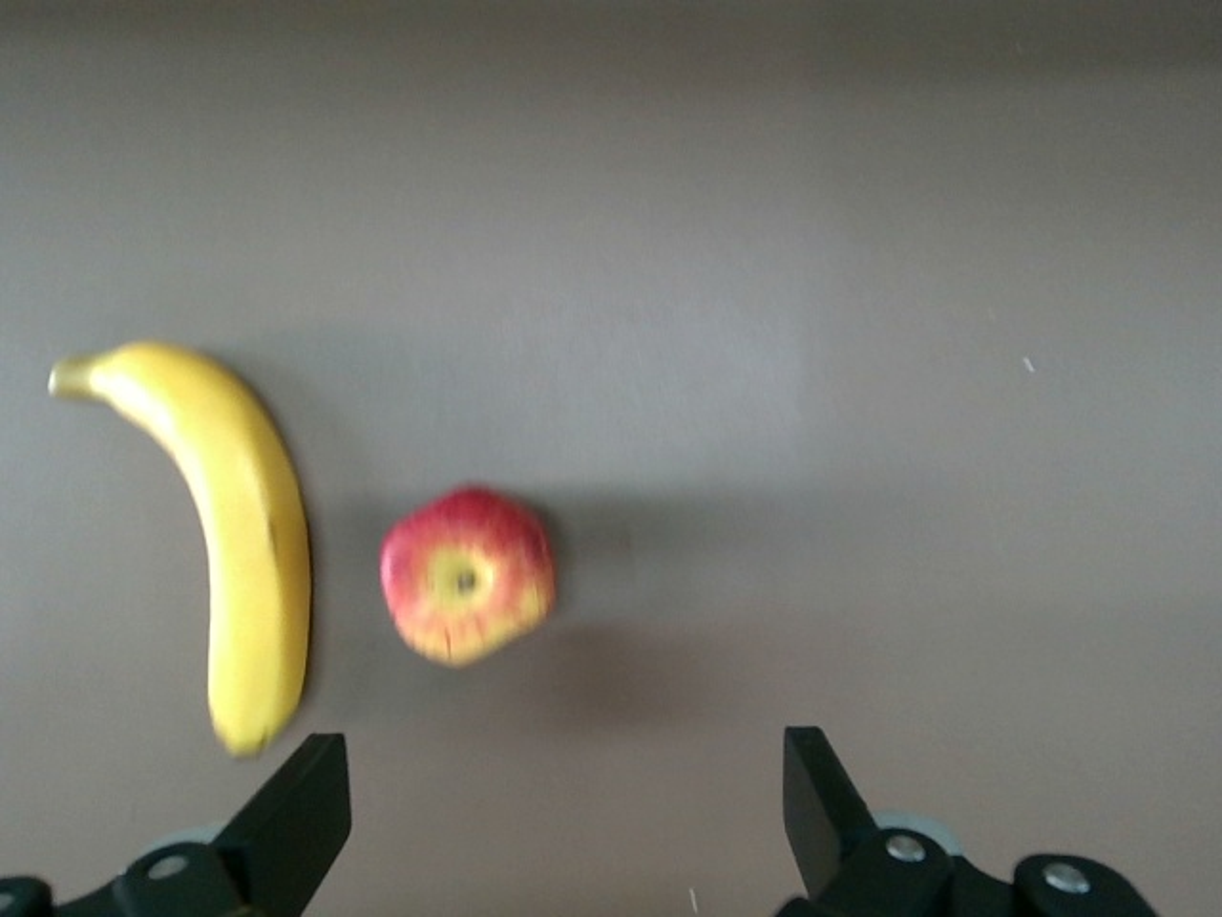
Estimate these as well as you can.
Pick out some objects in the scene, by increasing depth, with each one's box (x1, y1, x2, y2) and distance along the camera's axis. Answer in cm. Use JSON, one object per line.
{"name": "red apple", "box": [380, 487, 556, 667], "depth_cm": 28.7}
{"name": "yellow banana", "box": [48, 342, 311, 757], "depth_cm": 30.4}

